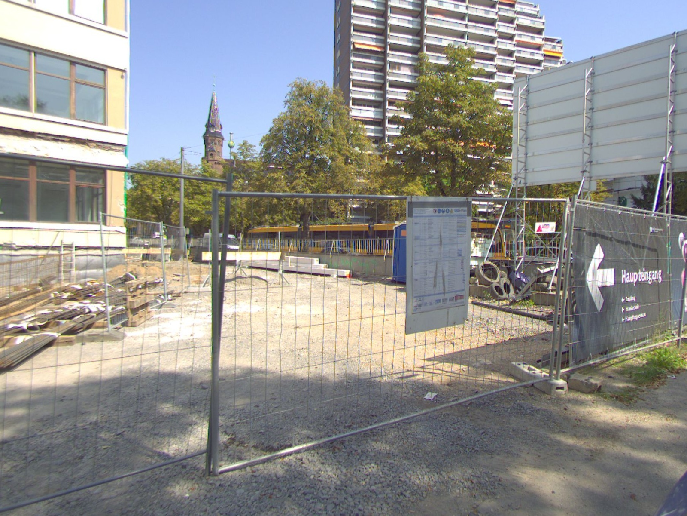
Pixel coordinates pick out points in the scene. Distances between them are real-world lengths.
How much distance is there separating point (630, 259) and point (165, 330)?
7327 millimetres

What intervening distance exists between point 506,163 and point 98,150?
17.9m

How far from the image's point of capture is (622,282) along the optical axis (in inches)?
221

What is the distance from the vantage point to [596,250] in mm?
4986

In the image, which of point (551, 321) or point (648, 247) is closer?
point (648, 247)

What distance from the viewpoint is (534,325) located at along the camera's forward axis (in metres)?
8.03

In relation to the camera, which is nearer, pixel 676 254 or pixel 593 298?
pixel 593 298

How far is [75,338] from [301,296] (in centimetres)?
637

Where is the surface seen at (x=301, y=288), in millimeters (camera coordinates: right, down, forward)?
(-1439, 1014, 14919)

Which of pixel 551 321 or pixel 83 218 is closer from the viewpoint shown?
pixel 551 321

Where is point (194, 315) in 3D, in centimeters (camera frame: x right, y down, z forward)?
(-313, 116, 914)

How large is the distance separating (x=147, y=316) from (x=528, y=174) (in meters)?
11.8

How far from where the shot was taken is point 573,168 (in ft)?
41.3

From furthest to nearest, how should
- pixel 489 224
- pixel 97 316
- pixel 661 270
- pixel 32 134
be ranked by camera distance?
pixel 489 224 > pixel 32 134 > pixel 97 316 > pixel 661 270

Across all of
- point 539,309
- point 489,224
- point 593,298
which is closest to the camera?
point 593,298

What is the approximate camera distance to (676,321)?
21.3 feet

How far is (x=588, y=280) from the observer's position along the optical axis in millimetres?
4899

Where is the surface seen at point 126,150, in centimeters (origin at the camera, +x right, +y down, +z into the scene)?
(-997, -475, 2007)

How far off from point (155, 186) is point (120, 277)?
40.9 metres

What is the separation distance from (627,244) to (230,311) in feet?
25.1

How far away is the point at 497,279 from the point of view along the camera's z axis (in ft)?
38.8

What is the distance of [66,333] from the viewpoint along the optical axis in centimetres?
747

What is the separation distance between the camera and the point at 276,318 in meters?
8.79
